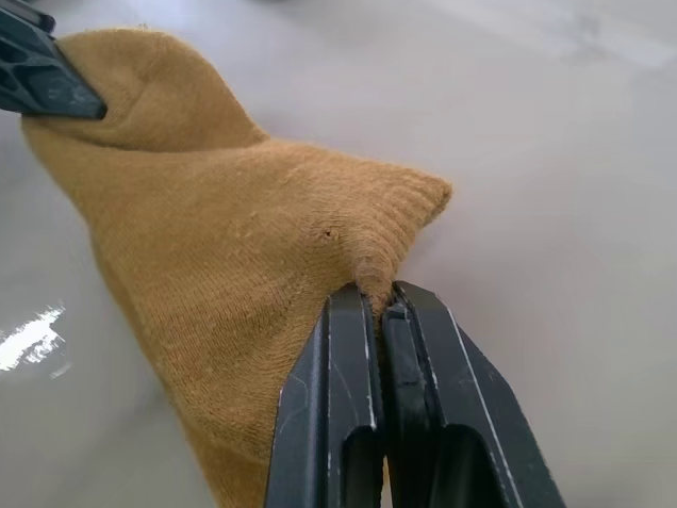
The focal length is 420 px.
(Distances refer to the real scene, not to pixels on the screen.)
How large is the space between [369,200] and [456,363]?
5.1 cm

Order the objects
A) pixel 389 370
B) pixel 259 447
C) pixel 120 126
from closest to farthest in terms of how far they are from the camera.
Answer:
pixel 389 370 < pixel 259 447 < pixel 120 126

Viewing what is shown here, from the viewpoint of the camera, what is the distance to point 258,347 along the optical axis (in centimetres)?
10.1

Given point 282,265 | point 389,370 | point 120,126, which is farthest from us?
point 120,126

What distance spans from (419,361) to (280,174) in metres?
0.079

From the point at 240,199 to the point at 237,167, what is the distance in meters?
0.015

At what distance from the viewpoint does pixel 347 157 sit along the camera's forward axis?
12.7cm

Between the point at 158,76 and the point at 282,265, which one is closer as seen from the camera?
the point at 282,265

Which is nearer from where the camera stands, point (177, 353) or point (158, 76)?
point (177, 353)

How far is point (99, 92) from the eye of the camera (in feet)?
0.488

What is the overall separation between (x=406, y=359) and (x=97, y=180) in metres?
0.132

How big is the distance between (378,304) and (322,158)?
0.060 m

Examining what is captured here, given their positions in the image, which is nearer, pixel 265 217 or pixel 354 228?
pixel 354 228

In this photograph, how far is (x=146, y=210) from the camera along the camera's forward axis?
13.5cm

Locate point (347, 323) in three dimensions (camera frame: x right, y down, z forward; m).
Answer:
(0.002, 0.012, 0.071)

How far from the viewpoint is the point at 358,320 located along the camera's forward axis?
0.072 m

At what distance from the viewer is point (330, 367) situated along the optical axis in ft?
0.207

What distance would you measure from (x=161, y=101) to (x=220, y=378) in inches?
4.23

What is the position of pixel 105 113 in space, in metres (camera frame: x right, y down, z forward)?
(-0.085, -0.051, 0.150)

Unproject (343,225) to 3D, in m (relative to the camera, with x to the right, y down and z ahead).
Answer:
(0.001, -0.007, 0.100)

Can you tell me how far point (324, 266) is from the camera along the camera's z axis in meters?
0.102

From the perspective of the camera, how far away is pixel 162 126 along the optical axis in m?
0.151

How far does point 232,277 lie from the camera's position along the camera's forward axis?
0.113 meters
